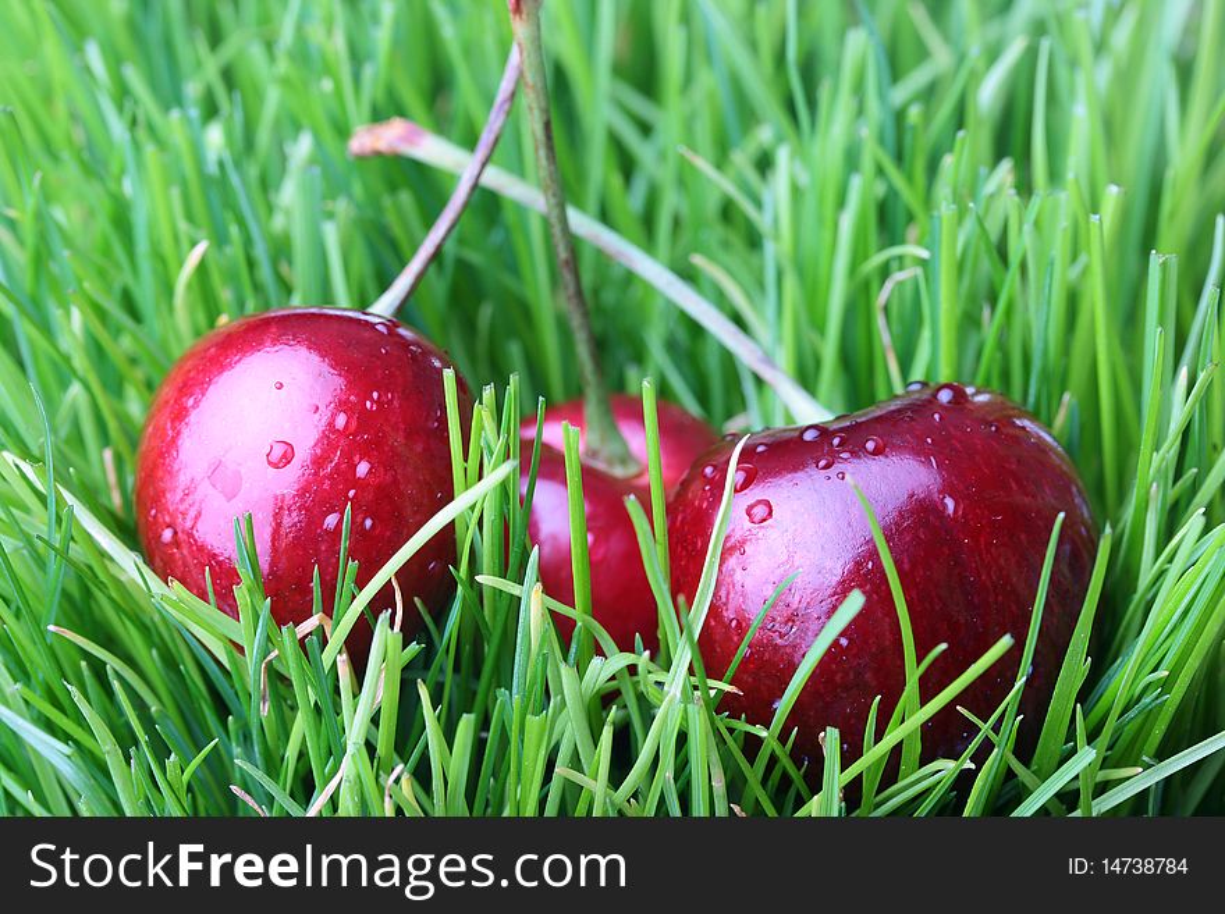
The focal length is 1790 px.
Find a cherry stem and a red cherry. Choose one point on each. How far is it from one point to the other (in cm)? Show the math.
Cherry stem: at (458, 195), depth ≈ 12.4 cm
Red cherry: at (937, 543), depth ≈ 11.0 cm
Gap in the image plane ≈ 3.9 cm
Depth gap = 12.4 - 11.0 = 1.4 cm
Total distance = √(gap in the image plane² + depth gap²) = √(3.9² + 1.4²) = 4.1 cm
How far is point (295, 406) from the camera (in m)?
0.111
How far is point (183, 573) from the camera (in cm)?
11.4
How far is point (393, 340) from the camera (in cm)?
11.5
